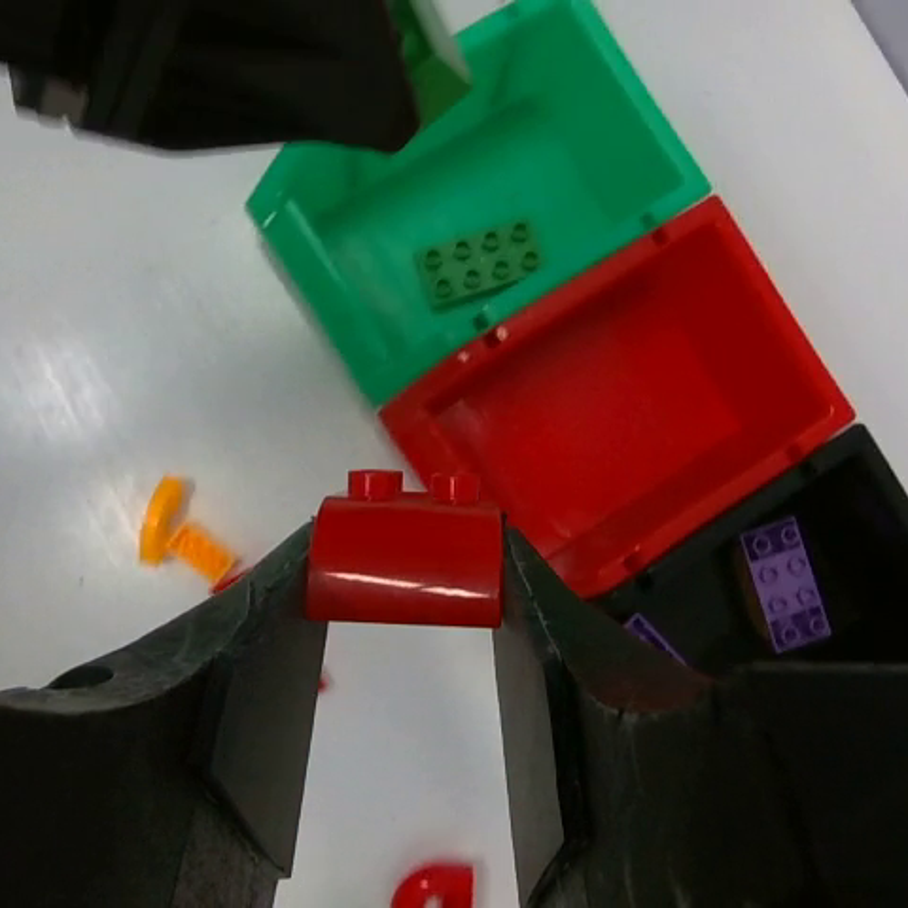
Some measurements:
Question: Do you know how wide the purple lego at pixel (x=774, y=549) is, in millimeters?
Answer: 32 millimeters

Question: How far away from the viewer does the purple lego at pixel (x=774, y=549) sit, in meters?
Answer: 0.381 meters

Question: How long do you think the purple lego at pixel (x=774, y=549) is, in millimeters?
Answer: 64 millimeters

